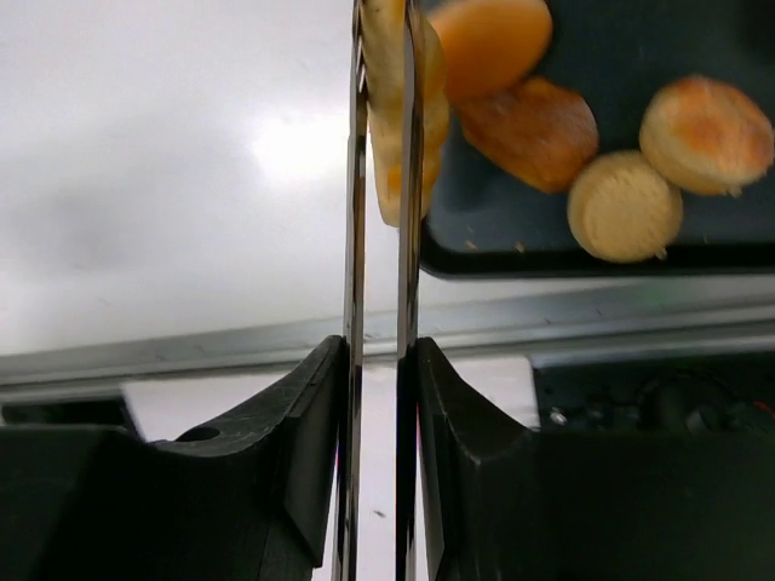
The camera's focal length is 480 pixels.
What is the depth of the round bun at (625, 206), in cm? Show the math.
True size ≈ 6.6 cm
Opposite edges: (625, 151), (625, 262)
Size in the image = 262 - 151 = 111 px
Depth = focal length × true size / size in the image = 480 × 6.6 / 111 = 28.5 cm
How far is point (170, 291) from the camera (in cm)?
43.9
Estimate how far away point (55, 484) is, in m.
0.032
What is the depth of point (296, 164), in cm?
36.5
